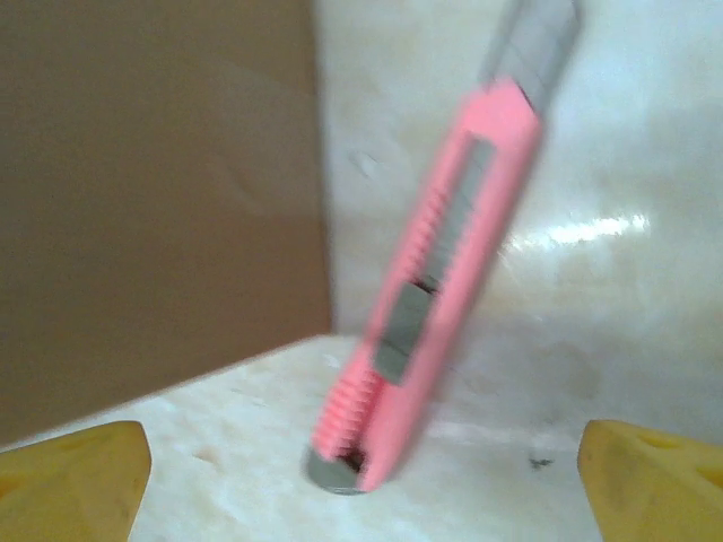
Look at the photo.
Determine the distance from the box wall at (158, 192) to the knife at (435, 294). approx. 8.5 cm
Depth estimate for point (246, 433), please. approx. 22.0 cm
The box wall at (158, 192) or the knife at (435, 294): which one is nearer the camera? the box wall
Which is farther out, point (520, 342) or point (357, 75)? point (357, 75)
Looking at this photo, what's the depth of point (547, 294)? approx. 12.8 cm
